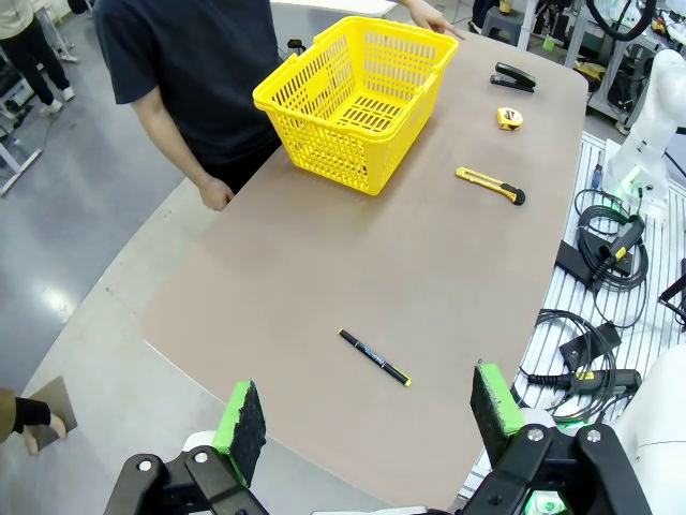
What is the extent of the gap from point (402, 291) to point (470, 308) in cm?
11.3

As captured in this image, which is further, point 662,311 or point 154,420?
point 154,420

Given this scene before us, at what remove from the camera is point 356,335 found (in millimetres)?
589

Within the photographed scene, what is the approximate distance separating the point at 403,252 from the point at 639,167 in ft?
2.356

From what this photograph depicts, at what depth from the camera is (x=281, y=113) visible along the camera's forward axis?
1.911ft

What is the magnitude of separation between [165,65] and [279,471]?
1.268m

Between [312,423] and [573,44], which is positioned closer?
[312,423]

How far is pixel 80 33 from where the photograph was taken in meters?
3.580

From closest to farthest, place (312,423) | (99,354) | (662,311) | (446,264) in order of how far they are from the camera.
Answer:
(312,423) < (446,264) < (662,311) < (99,354)

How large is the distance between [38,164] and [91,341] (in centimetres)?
176.3

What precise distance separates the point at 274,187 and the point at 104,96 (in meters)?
2.888

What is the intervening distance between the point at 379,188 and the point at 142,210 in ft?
5.578

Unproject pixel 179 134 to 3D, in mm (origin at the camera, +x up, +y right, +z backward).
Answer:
(293, -373, -810)

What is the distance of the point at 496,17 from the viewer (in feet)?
6.294

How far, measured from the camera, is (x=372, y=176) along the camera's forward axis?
2.101ft

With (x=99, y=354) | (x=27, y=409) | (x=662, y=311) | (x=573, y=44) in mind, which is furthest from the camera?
(x=573, y=44)

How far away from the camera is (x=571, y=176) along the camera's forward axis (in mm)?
715

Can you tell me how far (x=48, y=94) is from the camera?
7.606 ft

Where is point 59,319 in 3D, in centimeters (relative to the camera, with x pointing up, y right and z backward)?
(-29.5, -145.7, -162.3)

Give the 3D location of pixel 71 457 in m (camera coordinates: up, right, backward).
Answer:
(-0.866, -1.198, -1.266)

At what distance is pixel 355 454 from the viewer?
1.645 ft

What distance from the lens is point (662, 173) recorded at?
2.467 ft

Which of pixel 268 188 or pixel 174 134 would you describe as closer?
pixel 268 188
